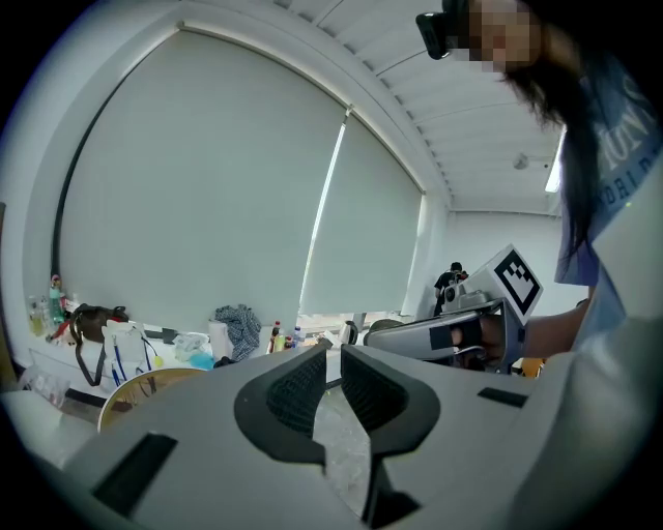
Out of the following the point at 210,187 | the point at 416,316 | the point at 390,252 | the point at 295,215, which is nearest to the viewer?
the point at 210,187

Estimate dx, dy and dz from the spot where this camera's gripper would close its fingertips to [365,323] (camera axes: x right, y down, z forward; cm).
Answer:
(35.9, 60.5, 160.3)

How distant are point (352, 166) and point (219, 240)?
1.213m

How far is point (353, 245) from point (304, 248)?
496 mm

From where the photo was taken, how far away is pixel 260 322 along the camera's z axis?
0.932m

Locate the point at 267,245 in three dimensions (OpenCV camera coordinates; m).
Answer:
(-0.402, -0.126, 0.918)

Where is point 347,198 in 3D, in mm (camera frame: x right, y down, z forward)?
(123, -578, 1261)

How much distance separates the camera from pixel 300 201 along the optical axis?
101.3cm

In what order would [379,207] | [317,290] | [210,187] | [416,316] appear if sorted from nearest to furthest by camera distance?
[210,187], [317,290], [379,207], [416,316]

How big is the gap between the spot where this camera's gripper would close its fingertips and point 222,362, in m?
0.562

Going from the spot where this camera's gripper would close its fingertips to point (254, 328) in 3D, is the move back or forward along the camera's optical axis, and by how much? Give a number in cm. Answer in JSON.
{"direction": "forward", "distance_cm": 62.5}

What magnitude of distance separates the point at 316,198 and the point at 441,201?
8.394ft

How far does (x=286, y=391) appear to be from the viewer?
6.6cm

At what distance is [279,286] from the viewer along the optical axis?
0.993 meters

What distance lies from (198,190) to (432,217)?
274.6 centimetres

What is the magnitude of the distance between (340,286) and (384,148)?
64.70 inches

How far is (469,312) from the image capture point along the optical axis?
0.374 ft

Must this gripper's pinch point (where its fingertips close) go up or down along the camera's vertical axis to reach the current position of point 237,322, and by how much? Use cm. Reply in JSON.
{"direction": "down", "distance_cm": 24.9}

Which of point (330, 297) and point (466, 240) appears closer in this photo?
point (330, 297)

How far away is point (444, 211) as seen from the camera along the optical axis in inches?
101.45

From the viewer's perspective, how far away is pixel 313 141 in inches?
38.95

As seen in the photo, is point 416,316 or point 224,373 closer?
point 224,373

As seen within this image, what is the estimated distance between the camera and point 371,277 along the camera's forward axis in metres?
1.606

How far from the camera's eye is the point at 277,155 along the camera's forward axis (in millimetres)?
856

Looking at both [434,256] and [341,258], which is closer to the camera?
[341,258]

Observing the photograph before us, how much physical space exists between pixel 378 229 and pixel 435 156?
1.563 metres

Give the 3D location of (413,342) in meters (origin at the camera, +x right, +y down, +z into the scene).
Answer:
(0.071, 0.067, 0.120)
